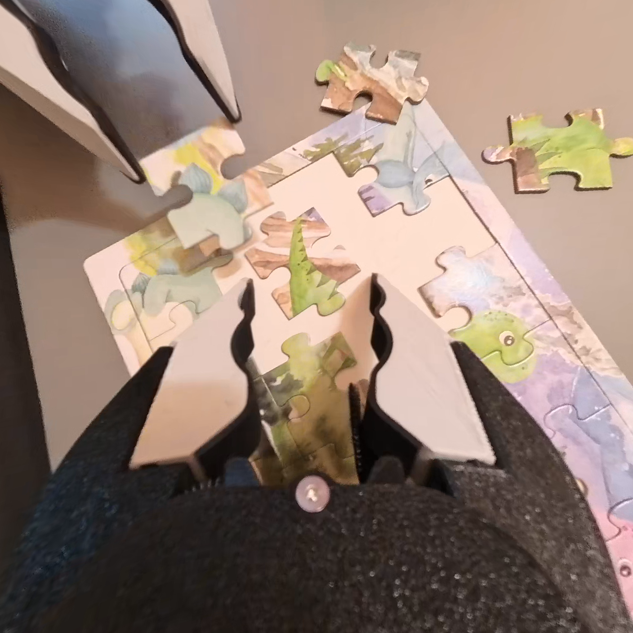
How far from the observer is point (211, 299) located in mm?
158

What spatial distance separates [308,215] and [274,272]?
3.7 centimetres

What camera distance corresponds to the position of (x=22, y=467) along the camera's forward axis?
0.146m

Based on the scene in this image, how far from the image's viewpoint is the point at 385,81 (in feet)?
0.532

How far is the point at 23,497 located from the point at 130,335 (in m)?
0.089

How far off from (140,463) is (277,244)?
0.397 ft

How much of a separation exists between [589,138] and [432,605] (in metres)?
0.216

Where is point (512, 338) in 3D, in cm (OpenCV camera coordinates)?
(9.7, 1.0, 14.4)

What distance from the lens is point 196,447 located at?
0.209 ft

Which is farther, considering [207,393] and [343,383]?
[343,383]

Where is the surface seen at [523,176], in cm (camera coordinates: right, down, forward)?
(10.9, -7.5, 15.1)

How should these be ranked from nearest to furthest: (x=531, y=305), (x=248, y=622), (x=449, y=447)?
(x=248, y=622)
(x=449, y=447)
(x=531, y=305)

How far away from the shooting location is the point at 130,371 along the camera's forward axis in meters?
0.157

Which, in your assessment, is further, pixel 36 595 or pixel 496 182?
pixel 496 182

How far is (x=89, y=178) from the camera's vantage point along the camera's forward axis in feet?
0.560

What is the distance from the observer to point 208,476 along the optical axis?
6.7 centimetres

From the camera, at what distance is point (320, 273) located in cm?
15.5

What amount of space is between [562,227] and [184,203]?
20.4 centimetres

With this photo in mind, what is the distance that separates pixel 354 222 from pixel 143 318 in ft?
0.418

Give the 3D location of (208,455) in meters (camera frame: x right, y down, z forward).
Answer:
(-0.024, 0.030, 0.064)

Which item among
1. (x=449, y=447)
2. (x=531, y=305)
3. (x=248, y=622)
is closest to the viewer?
(x=248, y=622)

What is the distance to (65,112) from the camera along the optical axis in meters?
0.101

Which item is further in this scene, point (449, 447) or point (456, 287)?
point (456, 287)
